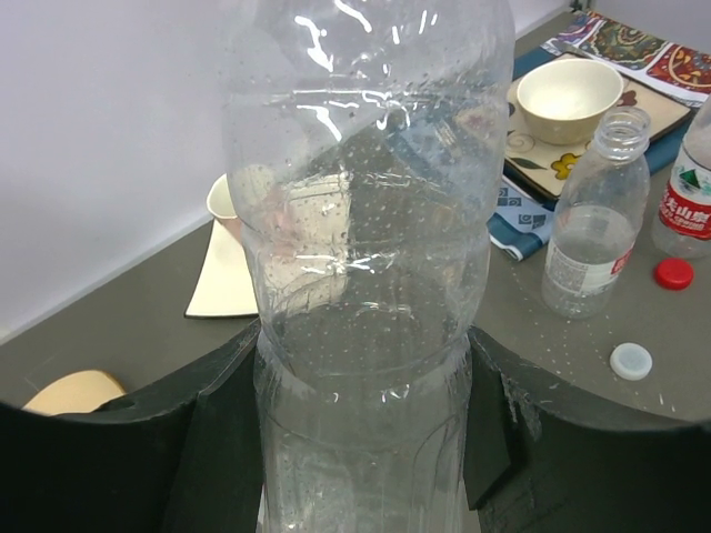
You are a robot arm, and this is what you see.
5.8 centimeters of clearance, enough for the white bowl located at (567, 94)? Yes or no? no
Tell me the width of the bottle located at (601, 204) in the real world. Tell me briefly. 6.4 centimeters
How far back from the lens is the bottle located at (601, 204)? Tell me briefly. Close to 31.2 centimeters.
I'm trying to tell which is farther from the camera, the white bowl located at (567, 94) or the red cap located at (672, 272). Tell me briefly. The white bowl, by depth.
